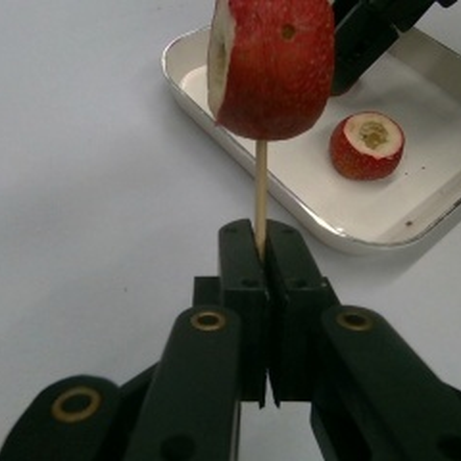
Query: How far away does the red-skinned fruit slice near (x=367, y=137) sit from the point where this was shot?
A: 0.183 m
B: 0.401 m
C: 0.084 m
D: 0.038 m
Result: A: 0.183 m
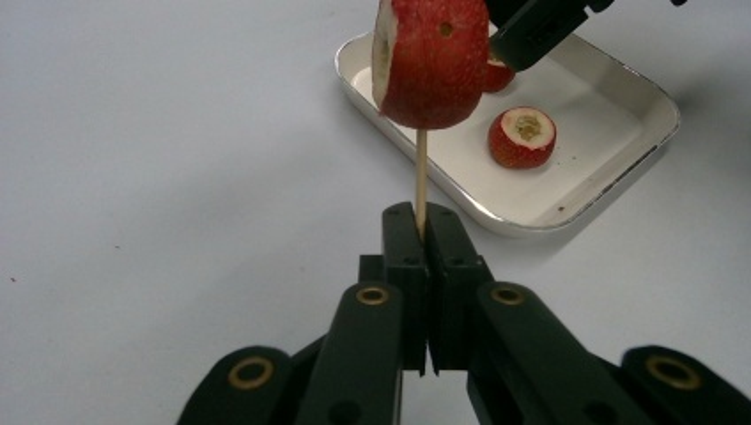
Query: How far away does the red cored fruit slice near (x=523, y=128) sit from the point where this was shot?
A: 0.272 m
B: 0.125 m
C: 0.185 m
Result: C: 0.185 m
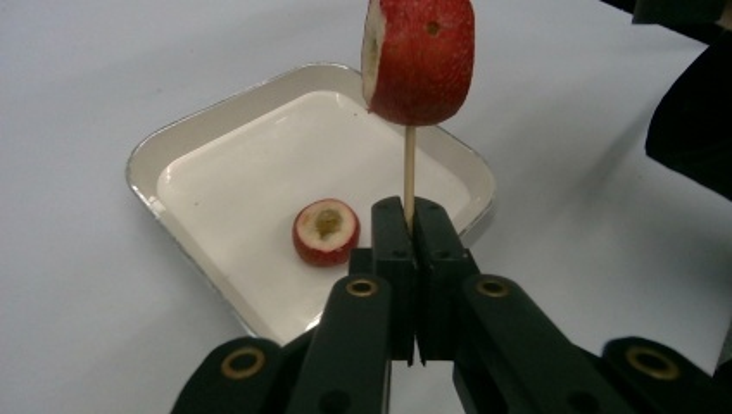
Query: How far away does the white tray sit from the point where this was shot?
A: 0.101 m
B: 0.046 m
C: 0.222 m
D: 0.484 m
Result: C: 0.222 m
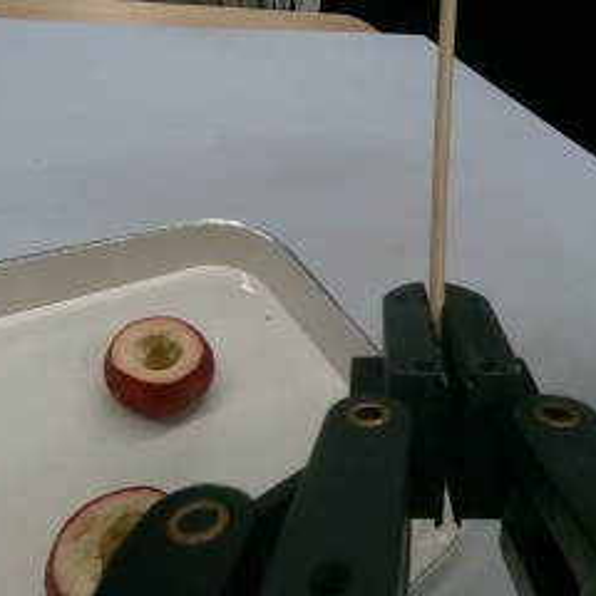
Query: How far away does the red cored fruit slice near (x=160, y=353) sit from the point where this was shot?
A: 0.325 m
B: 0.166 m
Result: B: 0.166 m
